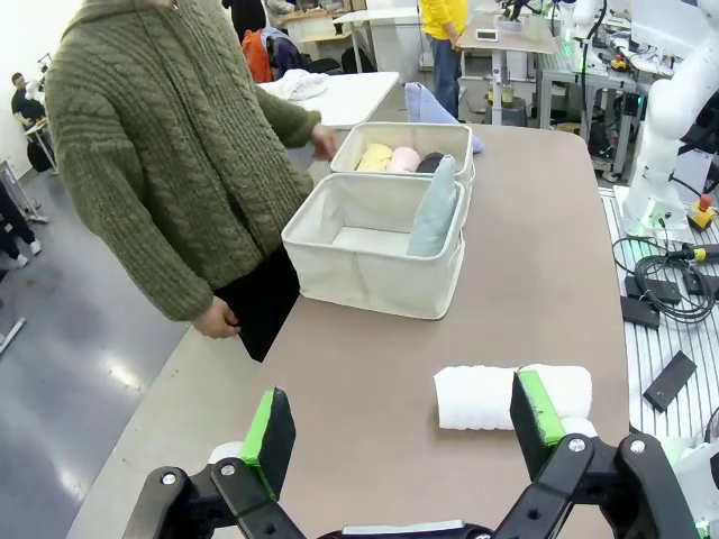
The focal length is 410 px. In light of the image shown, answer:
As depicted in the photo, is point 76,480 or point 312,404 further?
point 76,480

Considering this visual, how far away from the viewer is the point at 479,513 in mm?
445

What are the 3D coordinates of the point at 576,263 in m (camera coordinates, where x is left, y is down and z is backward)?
(-0.428, -0.021, -0.713)

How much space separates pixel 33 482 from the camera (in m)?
1.377

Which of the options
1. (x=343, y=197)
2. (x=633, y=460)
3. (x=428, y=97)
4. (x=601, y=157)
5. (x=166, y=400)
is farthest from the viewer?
(x=601, y=157)

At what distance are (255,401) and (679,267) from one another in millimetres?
1034

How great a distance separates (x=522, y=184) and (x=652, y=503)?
955 mm

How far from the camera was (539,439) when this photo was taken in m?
0.097

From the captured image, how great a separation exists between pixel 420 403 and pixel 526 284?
303 millimetres

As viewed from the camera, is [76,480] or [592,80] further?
[592,80]

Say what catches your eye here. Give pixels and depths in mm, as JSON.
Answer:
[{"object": "white roll", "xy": [474, 398], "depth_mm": 489}]

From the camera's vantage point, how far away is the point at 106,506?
1296mm

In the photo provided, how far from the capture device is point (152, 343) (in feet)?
6.335

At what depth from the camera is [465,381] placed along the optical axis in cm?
50.8

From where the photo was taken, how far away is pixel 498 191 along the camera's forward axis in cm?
90.8

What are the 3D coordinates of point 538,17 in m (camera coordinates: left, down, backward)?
(-1.433, -2.018, -2.530)

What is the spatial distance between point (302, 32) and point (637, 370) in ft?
13.757

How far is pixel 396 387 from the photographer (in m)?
0.602
